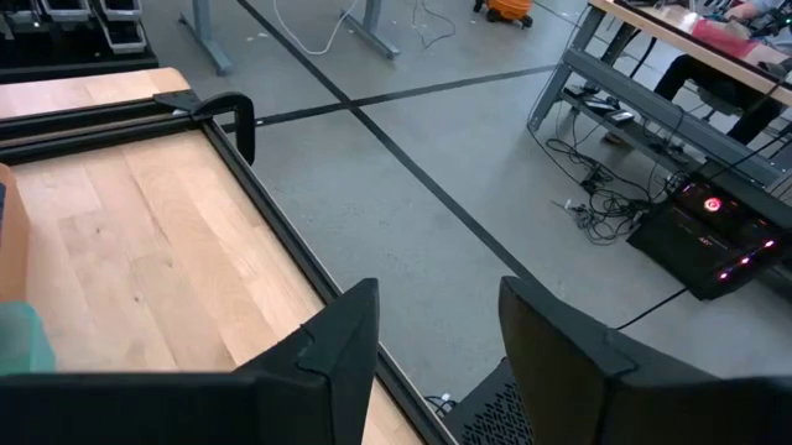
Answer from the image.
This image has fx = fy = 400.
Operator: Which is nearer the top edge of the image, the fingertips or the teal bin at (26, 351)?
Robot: The fingertips are nearer the top of the image than the teal bin at (26, 351).
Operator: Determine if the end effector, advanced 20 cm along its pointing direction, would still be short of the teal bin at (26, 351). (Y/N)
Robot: N
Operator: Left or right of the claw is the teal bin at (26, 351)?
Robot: Left, I think.
